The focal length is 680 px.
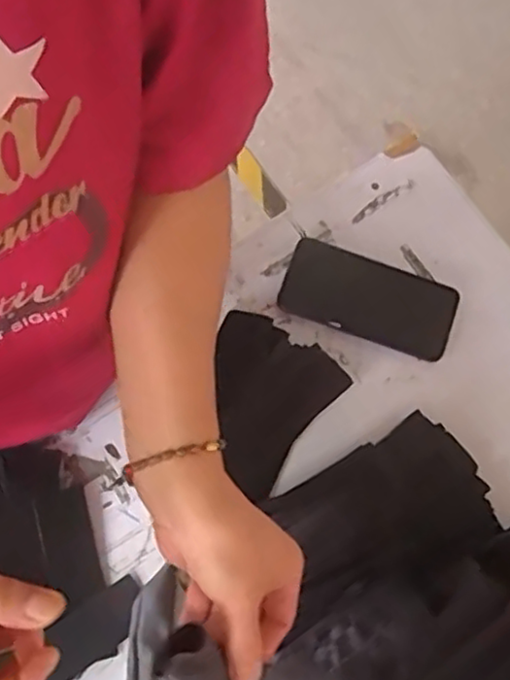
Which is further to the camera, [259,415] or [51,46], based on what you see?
[259,415]

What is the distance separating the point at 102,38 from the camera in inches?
10.51

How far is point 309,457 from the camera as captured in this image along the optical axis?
0.623 metres

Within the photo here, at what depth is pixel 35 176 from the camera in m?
0.283

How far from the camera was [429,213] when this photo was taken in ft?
2.336

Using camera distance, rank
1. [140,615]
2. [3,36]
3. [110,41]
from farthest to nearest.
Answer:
[140,615]
[110,41]
[3,36]

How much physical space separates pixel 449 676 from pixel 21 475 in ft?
1.263

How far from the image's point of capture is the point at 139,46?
286 millimetres

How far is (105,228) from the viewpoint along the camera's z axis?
1.146 feet

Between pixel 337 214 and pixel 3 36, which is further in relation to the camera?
pixel 337 214

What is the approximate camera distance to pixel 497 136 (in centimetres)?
171.8

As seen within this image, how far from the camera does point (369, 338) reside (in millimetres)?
658

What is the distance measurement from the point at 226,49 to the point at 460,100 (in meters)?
1.516

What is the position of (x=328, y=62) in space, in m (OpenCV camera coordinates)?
(0.159, -0.602, 1.514)

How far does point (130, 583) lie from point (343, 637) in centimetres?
19.4

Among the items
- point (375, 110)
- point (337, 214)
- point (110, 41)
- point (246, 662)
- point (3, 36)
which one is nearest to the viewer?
point (3, 36)

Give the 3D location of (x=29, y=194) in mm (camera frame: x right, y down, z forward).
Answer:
(-97, -62, 290)

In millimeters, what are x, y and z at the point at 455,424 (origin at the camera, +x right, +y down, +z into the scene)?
(189, 80, 651)

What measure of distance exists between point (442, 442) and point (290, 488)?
0.146 meters

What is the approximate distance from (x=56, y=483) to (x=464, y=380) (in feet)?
1.302

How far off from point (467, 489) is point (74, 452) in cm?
35.9

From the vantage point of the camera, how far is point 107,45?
10.68 inches
